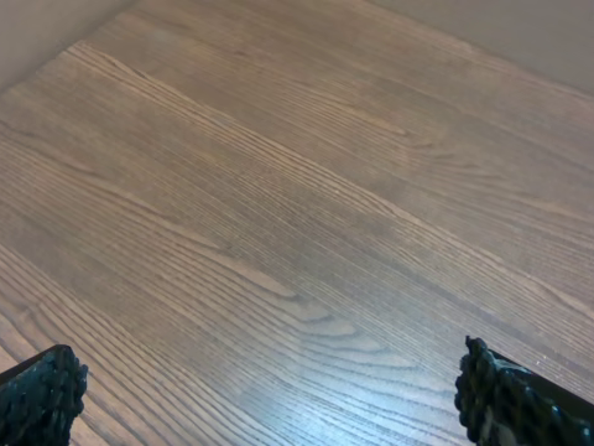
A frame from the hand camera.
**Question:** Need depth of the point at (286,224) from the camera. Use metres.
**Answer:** 0.454 m

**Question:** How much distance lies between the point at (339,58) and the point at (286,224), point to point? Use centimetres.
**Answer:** 31.2 cm

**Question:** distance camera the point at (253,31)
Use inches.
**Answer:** 24.7 in

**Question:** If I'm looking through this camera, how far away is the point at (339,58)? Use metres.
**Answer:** 0.619 m

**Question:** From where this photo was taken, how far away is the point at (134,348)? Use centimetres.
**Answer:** 36.3 cm

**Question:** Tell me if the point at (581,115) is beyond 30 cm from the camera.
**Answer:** yes

